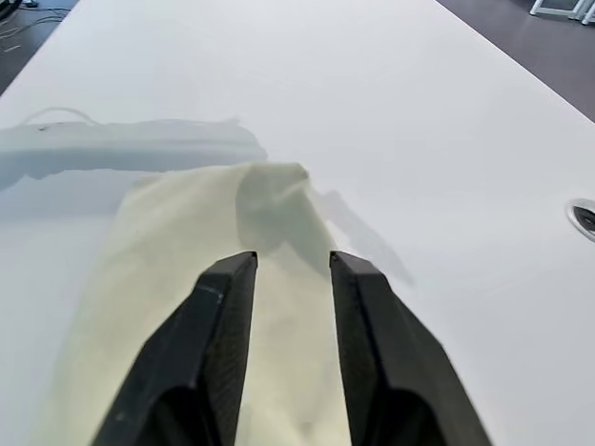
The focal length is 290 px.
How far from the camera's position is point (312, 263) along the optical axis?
204 mm

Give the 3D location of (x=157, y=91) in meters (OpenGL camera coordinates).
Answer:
(-0.157, 0.148, -0.335)

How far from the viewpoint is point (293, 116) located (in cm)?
32.8

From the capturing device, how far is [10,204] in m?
0.222

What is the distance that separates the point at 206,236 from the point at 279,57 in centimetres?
31.8

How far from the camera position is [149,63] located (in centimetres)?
37.3

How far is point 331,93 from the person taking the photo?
36.7 centimetres

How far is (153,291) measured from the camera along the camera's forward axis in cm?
17.9

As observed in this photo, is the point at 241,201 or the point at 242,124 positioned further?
the point at 242,124

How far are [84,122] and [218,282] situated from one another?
311 mm

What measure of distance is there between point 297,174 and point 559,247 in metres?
0.227

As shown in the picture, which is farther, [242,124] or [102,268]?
[242,124]

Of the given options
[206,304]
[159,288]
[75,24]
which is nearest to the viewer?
[206,304]

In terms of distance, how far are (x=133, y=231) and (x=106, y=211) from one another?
0.112ft

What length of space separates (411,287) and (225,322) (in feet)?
0.558

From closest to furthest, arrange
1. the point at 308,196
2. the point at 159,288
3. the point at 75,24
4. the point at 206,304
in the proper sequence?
the point at 206,304 → the point at 159,288 → the point at 308,196 → the point at 75,24

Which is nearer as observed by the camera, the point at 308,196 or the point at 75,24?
the point at 308,196

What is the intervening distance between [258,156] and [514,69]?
466 millimetres

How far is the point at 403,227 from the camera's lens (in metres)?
0.239

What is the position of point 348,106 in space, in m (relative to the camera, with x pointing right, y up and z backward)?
(0.060, 0.138, -0.353)

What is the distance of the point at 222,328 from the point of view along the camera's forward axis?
63 millimetres

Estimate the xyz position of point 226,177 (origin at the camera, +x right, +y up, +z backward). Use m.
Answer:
(-0.059, 0.037, -0.242)

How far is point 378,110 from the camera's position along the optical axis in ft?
1.167
